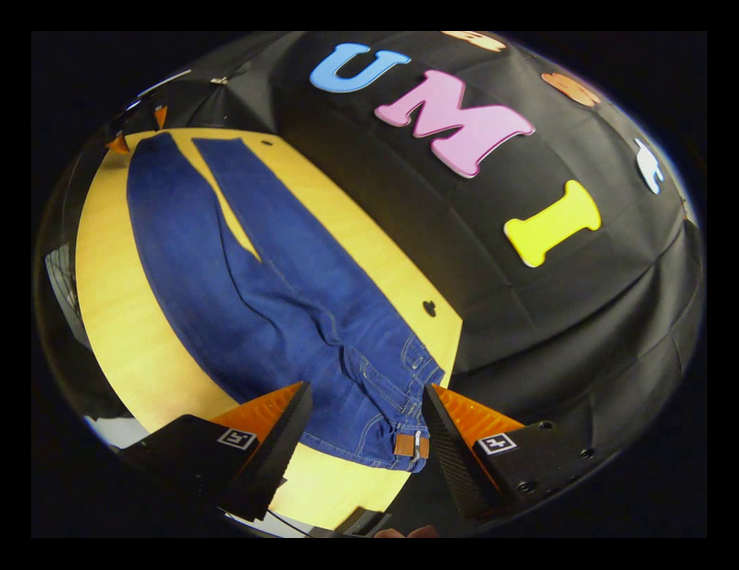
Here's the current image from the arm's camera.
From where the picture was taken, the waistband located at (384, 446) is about 209 mm away.
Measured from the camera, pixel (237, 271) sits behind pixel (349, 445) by 59 mm.
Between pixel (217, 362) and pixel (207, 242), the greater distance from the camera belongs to pixel (207, 242).
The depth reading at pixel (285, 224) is 376 mm.
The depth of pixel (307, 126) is 565 mm.
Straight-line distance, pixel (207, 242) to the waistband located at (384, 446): 377 mm.
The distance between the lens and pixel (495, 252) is 536 mm.
